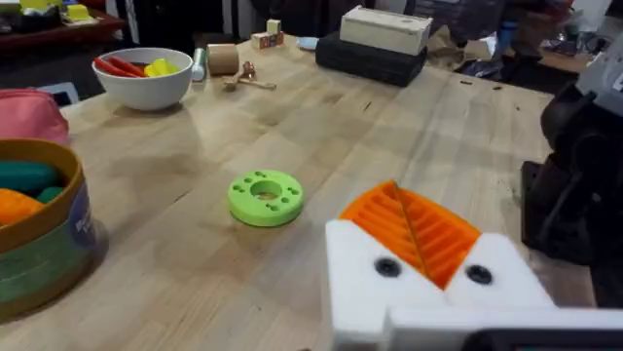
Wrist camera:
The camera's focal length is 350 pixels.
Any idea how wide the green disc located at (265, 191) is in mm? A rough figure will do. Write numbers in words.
Eighty-three millimetres.
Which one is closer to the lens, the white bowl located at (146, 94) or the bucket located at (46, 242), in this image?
The bucket.
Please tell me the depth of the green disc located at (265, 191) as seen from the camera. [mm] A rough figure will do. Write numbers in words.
Four hundred forty millimetres.
